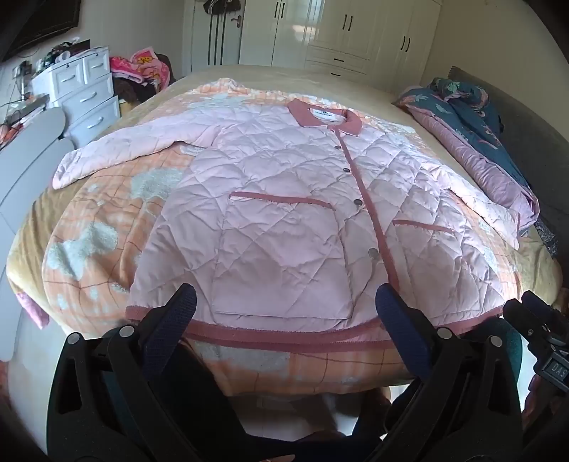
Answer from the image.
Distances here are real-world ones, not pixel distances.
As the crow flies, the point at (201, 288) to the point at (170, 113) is 594mm.
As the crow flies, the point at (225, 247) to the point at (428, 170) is 542mm.
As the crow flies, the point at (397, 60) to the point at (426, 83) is 504mm.
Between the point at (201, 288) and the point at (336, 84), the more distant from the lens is the point at (336, 84).
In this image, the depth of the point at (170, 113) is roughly 543mm.
